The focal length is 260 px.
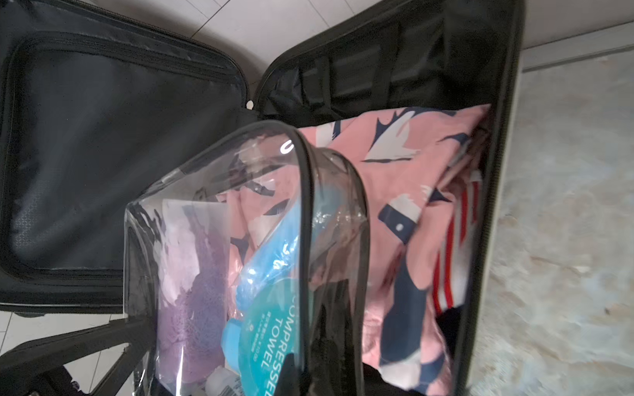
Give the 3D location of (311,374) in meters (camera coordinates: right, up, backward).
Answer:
(-0.002, -0.049, -0.073)

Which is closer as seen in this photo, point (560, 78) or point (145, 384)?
point (145, 384)

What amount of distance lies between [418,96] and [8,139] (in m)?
0.514

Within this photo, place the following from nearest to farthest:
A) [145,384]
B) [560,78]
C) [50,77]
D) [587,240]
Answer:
[145,384], [587,240], [560,78], [50,77]

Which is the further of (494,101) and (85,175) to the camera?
(85,175)

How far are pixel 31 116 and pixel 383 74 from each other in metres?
0.458

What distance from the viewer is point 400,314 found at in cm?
18.2

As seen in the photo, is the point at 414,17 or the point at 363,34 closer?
the point at 414,17

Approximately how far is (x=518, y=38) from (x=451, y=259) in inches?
5.71

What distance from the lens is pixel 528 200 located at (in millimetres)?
248

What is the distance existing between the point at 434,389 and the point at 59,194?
1.620ft

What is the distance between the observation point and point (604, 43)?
251mm

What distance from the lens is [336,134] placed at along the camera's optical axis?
1.093 feet

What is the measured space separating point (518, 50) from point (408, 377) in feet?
0.734

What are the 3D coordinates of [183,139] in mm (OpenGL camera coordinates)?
(-211, 84, -398)

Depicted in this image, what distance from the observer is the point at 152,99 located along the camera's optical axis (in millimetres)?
383

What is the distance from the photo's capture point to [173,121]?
39.4cm

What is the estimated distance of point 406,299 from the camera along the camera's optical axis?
0.589 ft

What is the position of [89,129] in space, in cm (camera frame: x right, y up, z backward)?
(-32.7, 9.3, -35.3)

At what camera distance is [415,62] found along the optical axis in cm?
28.2

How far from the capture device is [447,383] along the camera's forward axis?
0.176 m

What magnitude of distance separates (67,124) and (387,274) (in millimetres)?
454

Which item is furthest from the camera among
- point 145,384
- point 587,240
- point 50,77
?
point 50,77
